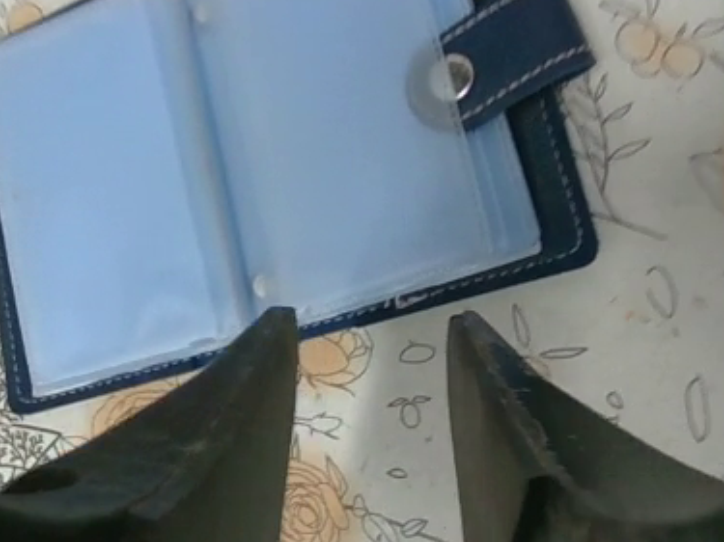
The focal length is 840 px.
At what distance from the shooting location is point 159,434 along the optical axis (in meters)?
0.089

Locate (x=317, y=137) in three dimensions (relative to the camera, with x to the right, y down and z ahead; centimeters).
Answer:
(-1.0, -3.0, 18.9)

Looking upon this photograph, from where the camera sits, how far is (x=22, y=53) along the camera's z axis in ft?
0.728

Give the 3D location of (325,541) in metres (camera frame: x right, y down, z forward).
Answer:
(-0.009, 0.063, 0.198)

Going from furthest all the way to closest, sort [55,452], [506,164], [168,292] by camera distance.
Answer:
1. [55,452]
2. [168,292]
3. [506,164]

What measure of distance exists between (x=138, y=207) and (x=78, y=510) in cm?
15.6

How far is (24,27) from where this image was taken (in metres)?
0.234

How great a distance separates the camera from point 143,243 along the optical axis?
0.206m

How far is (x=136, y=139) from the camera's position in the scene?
0.683 feet

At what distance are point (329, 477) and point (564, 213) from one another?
0.273 ft

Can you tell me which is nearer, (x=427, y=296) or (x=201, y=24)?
(x=427, y=296)

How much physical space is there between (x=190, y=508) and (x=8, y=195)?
172mm

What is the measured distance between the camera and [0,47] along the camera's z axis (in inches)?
8.93

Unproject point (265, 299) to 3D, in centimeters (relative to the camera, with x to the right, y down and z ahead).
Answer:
(-2.2, 0.6, 19.5)

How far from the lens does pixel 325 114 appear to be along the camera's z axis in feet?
0.617

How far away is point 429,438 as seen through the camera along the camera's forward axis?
0.191m

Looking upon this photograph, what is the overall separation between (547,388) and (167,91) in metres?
0.137

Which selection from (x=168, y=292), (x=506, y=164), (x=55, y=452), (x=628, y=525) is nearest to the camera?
(x=628, y=525)

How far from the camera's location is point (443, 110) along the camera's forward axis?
17.3 centimetres

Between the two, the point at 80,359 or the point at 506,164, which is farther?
the point at 80,359
